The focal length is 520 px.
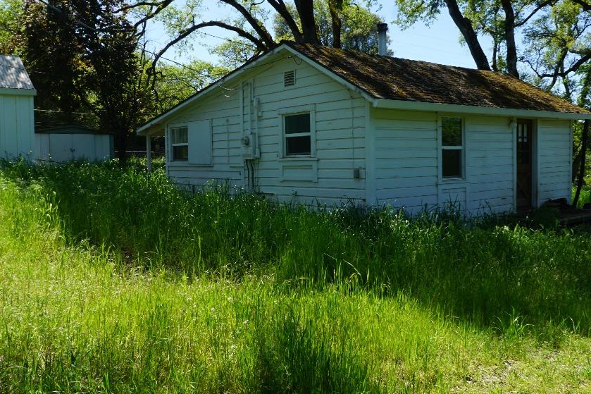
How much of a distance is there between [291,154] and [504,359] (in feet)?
26.8

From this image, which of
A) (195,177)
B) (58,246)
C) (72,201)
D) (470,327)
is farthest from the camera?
(195,177)

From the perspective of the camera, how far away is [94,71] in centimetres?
2277

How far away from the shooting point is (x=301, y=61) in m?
11.5

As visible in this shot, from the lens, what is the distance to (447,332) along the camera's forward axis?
5.01 meters

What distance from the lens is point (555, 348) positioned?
5.13m

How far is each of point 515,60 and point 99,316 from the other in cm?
2068

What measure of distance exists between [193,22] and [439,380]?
80.7 feet

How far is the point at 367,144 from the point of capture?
10421mm

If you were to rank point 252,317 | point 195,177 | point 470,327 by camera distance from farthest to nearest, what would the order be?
point 195,177 → point 470,327 → point 252,317

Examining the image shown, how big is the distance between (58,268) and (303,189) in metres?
7.01

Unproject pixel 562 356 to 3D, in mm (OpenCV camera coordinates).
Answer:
(2443, 1461, 4855)

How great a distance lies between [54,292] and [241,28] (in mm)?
21348

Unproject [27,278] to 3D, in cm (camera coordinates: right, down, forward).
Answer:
(-272, 82, 512)

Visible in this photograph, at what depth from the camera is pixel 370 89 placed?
10.1 metres

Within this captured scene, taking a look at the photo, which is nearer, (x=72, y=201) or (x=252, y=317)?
(x=252, y=317)

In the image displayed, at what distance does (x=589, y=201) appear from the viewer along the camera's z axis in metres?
16.9

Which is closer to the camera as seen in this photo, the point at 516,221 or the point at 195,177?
the point at 516,221

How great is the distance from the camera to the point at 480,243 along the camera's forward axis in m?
8.25

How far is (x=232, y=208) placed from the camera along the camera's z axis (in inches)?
332

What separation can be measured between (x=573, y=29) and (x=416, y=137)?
21.1 metres

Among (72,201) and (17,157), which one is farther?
(17,157)

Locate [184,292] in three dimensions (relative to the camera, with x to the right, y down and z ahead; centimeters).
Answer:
(-112, 96, 513)
